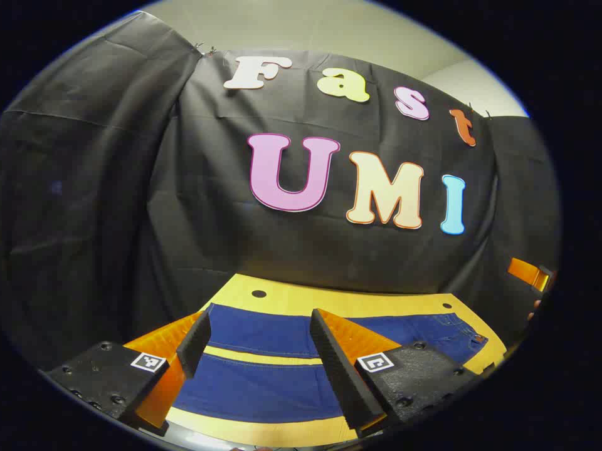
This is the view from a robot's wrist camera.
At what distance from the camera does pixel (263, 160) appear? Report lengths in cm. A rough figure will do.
62
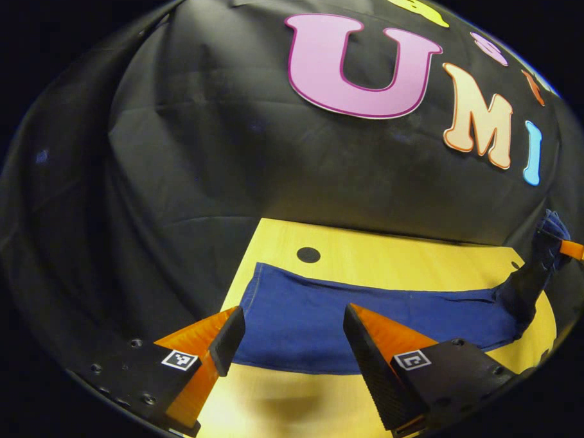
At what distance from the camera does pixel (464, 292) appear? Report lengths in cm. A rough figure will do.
33
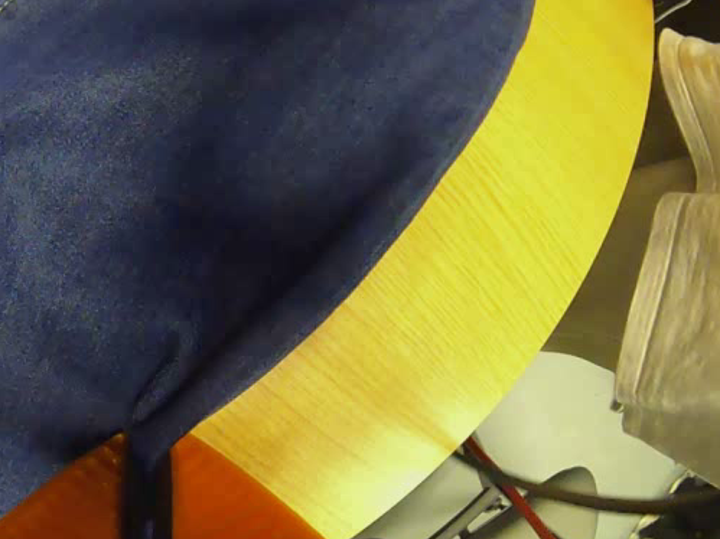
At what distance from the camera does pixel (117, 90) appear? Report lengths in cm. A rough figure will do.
12
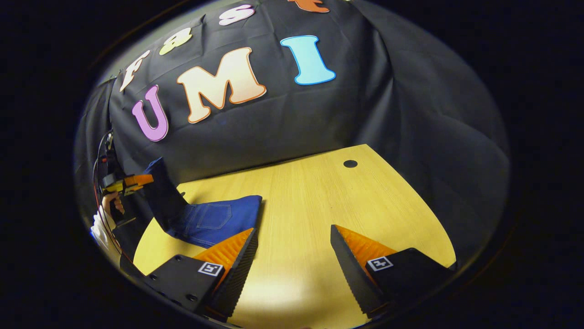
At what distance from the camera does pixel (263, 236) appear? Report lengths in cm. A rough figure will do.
37
